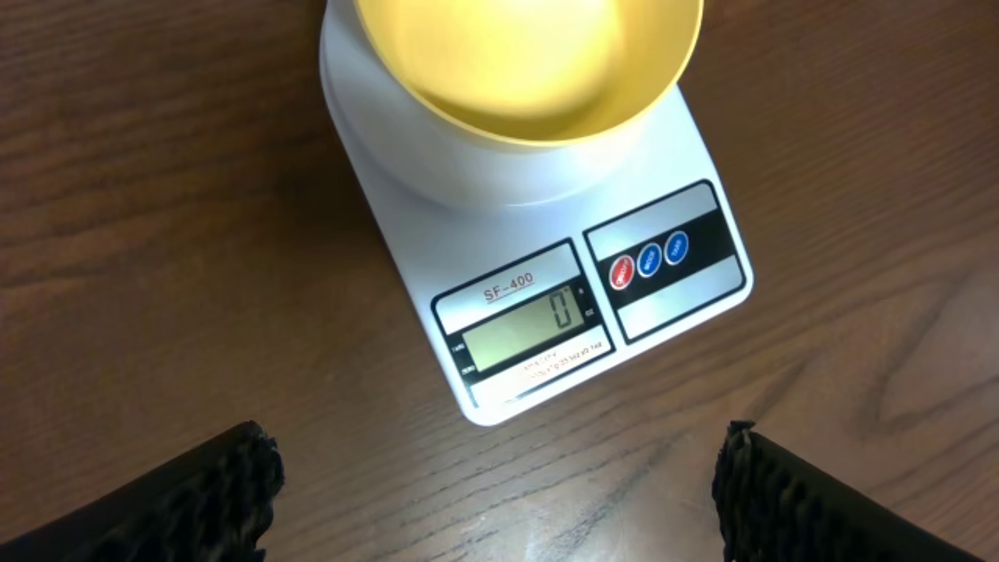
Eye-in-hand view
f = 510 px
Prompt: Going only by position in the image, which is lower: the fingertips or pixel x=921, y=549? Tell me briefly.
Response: In the image, pixel x=921, y=549 appears lower than the fingertips.

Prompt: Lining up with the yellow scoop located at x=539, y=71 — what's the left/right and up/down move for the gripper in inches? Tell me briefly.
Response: 0.6 in right and 2.3 in up, then it's aligned.

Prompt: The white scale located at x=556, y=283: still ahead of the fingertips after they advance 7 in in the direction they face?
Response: No.

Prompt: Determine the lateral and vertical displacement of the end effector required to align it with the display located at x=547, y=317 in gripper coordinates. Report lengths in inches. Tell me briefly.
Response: Shift 0.8 in right and 1.6 in down.

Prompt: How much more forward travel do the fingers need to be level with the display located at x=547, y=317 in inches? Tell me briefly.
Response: 4.8 in.

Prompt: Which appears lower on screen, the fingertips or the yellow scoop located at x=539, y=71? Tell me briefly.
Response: The fingertips are lower in the 2D image.

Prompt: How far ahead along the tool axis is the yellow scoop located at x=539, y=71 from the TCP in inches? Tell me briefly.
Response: 6.1 in in the pointing direction.

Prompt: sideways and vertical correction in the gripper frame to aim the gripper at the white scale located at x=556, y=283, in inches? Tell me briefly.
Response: The gripper should go 0.9 in right and 1.1 in down.

